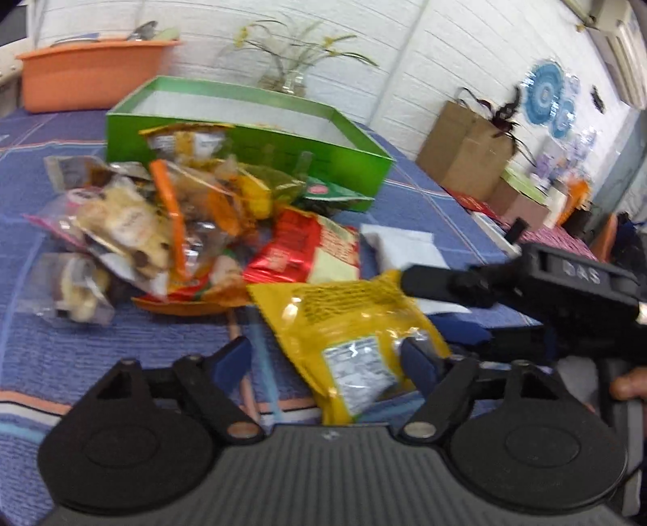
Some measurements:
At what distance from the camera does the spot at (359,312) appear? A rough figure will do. 6 in
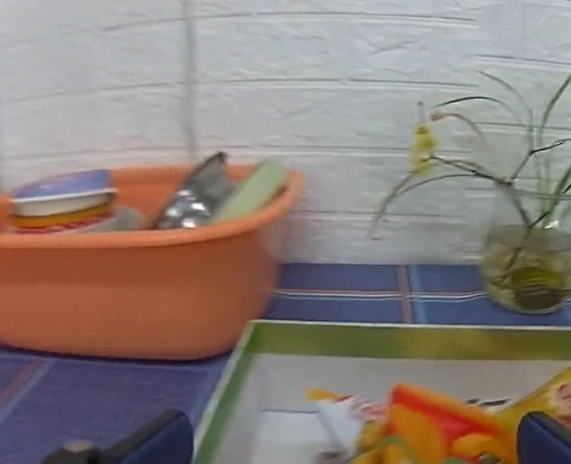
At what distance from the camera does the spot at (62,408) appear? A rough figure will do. 14 in
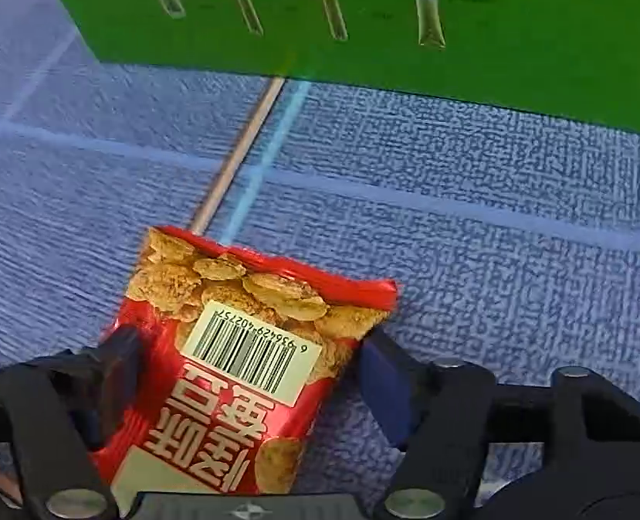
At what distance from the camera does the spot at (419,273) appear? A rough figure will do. 7 in
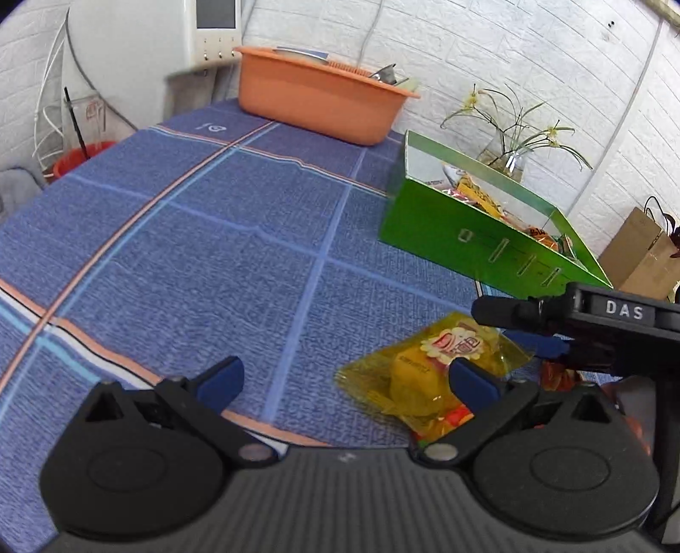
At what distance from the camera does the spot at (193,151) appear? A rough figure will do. 13 in
